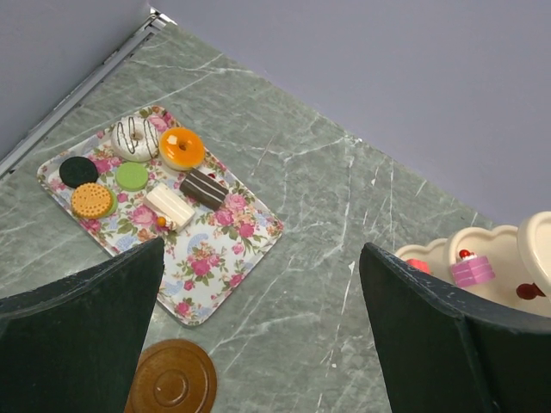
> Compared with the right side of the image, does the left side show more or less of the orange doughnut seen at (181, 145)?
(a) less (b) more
(b) more
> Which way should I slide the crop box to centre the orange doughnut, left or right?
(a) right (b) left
(b) left
